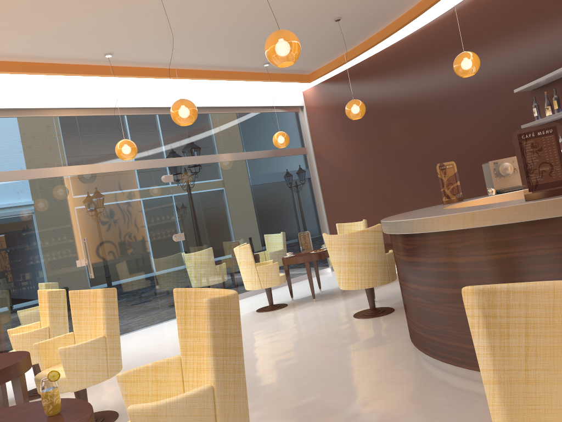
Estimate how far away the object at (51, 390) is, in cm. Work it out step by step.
Endpoints: (50, 371), (51, 416)
True span ≈ 17.9 cm
Span in the image = √((51 − 50)² + (416 − 371)²) = 45 px
Focal length ≈ 490 px
Distance from the camera = focal length × true span ÷ span in the image = 490 × 17.9 ÷ 45 = 194.9 cm
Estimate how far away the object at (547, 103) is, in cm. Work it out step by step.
Endpoints: (545, 91), (550, 115)
True span ≈ 28.4 cm
Span in the image = √((550 − 545)² + (115 − 91)²) = 25 px
Distance from the camera = focal length × true span ÷ span in the image = 490 × 28.4 ÷ 25 = 556.6 cm
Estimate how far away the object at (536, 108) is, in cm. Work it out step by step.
Endpoints: (533, 97), (538, 119)
True span ≈ 27.2 cm
Span in the image = √((538 − 533)² + (119 − 97)²) = 23 px
Distance from the camera = focal length × true span ÷ span in the image = 490 × 27.2 ÷ 23 = 579.5 cm
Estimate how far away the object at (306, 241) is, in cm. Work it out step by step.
Endpoints: (303, 231), (307, 250)
True span ≈ 30.7 cm
Span in the image = √((307 − 303)² + (250 − 231)²) = 19 px
Distance from the camera = focal length × true span ÷ span in the image = 490 × 30.7 ÷ 19 = 791.7 cm
